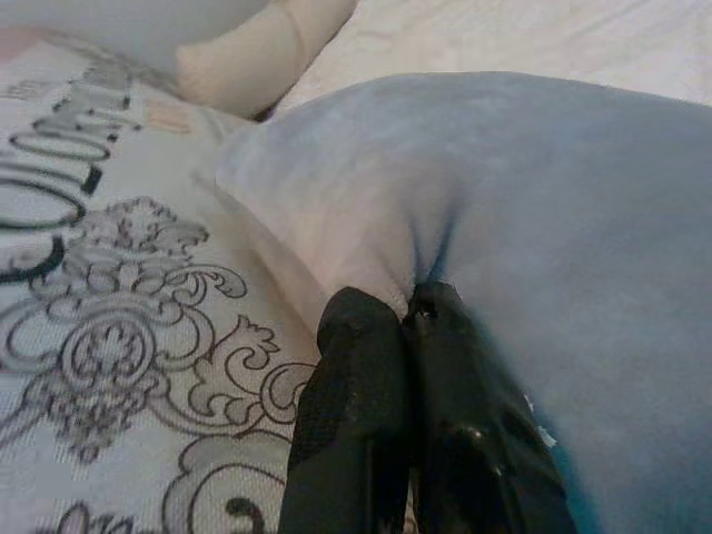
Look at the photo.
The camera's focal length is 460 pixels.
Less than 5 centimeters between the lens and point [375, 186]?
Nope
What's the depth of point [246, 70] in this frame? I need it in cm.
Approximately 85.9 centimeters
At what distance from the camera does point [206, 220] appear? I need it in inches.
Approximately 10.6 inches
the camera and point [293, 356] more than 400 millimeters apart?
Nope
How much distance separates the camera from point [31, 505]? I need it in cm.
Approximately 11.6 centimeters
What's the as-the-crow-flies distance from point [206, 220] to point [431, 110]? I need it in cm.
Approximately 16.3 centimeters
